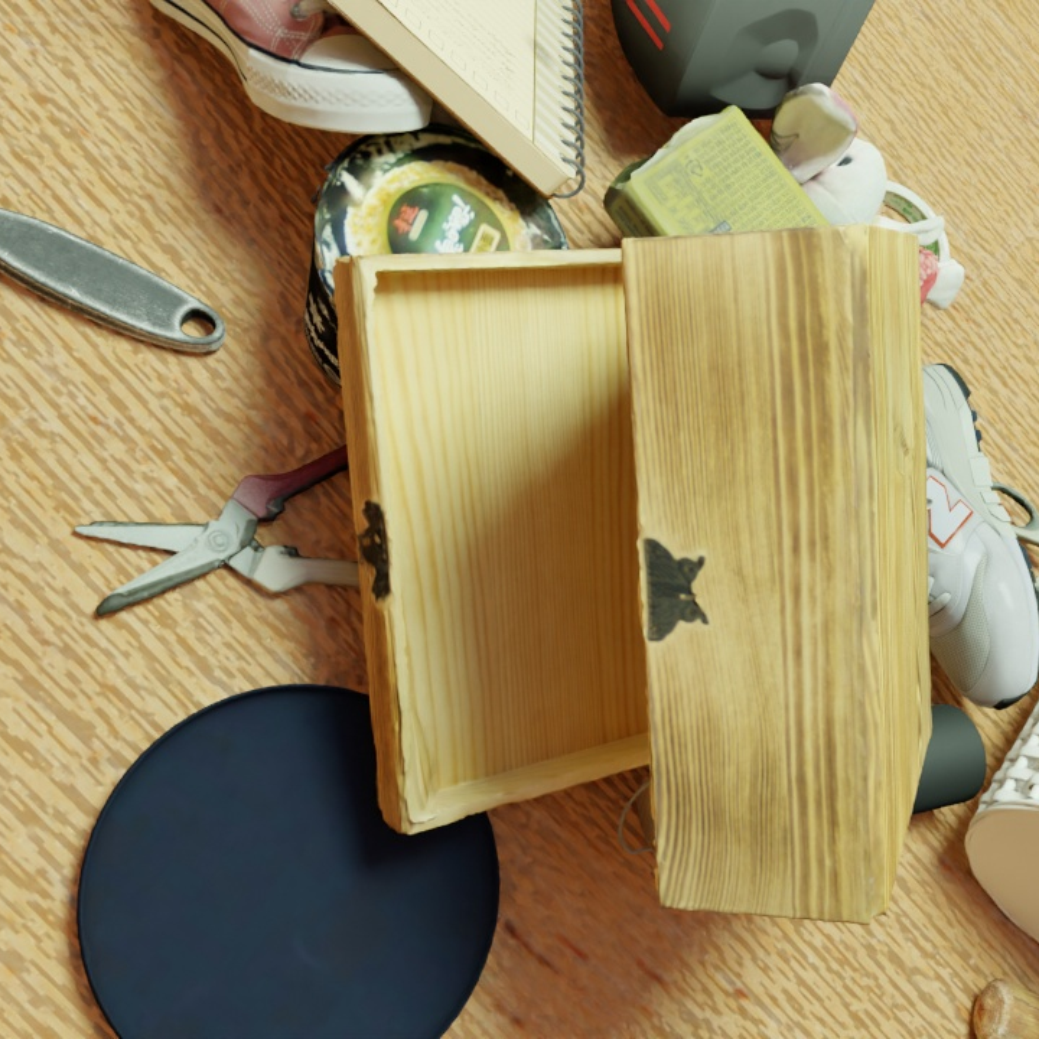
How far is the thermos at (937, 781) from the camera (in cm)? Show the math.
Edge pixels: (617, 844), (985, 746)
True span across the line of sight ≈ 21.8 cm
Apparent span = √((985 - 617)² + (844 - 746)²) = 381 px
Focal length ≈ 1320 px
Distance from the camera = focal length × true span / apparent span = 1320 × 21.8 / 381 = 75.5 cm
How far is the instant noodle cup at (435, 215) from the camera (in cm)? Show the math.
Edge pixels: (307, 344), (547, 201)
True span across the line of sight ≈ 15.2 cm
Apparent span = √((547 - 307)² + (344 - 201)²) = 279 px
Distance from the camera = focal length × true span / apparent span = 1320 × 15.2 / 279 = 71.9 cm
